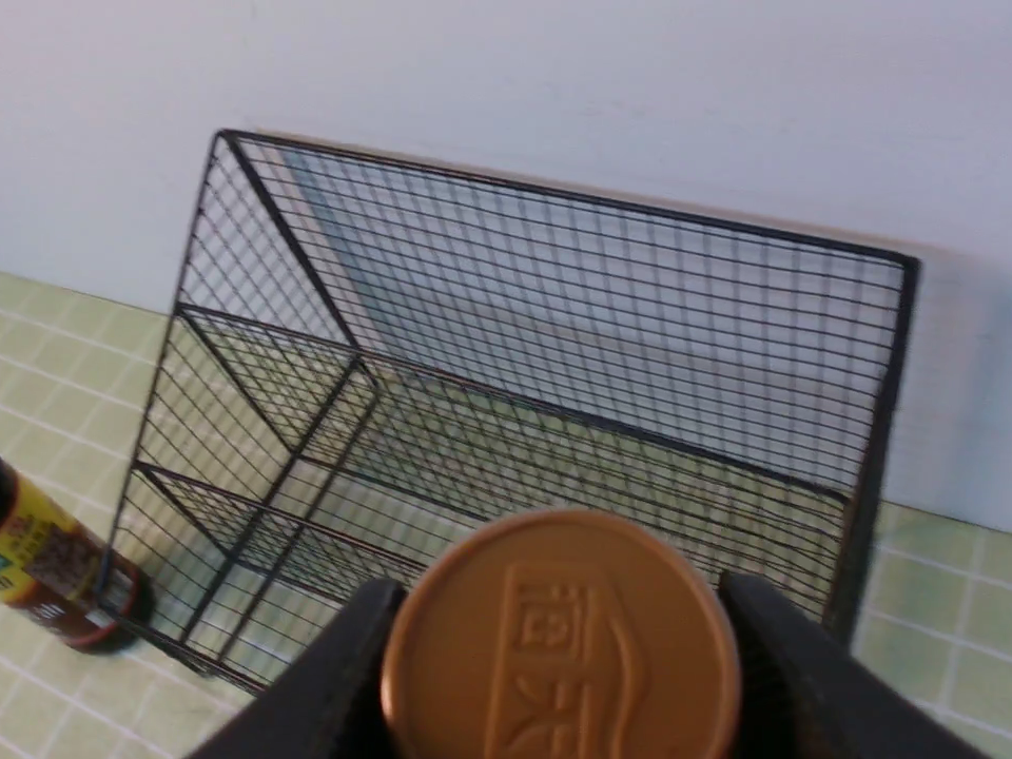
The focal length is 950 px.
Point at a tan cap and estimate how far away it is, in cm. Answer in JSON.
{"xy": [559, 657], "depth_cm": 8.8}
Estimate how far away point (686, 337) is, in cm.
51.4
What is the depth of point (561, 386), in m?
0.615
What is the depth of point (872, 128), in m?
0.356
